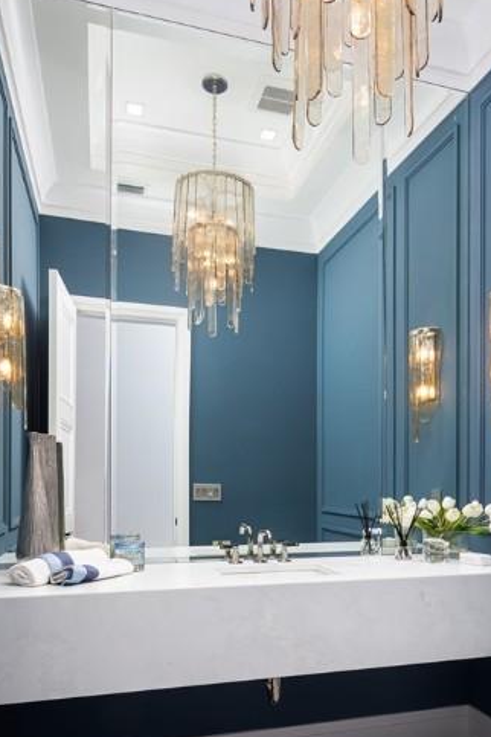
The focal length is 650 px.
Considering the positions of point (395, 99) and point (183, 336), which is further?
point (395, 99)

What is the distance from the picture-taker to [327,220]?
8.70 ft

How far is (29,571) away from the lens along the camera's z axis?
183cm

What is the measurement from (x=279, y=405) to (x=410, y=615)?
917 millimetres

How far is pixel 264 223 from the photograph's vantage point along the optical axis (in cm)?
254

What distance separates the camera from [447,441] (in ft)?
8.73

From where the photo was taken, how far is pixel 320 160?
266 cm

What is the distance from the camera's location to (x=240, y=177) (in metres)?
2.52

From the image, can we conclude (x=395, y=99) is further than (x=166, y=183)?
Yes

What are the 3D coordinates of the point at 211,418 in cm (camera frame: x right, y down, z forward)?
(-12, 19, 243)

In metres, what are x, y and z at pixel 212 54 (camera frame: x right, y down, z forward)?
(-0.12, -1.15, 2.52)

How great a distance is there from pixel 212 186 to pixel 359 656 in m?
1.71

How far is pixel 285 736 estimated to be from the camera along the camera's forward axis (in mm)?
2360

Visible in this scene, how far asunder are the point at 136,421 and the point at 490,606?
136 cm

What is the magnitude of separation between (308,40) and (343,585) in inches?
58.8

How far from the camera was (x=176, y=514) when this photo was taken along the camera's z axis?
234 cm

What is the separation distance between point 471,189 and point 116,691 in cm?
227

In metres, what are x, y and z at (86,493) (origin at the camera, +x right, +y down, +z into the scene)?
(-0.55, 0.43, 2.26)

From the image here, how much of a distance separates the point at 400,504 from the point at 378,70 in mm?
1657

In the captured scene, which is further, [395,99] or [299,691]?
[395,99]

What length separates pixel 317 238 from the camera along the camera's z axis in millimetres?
2622
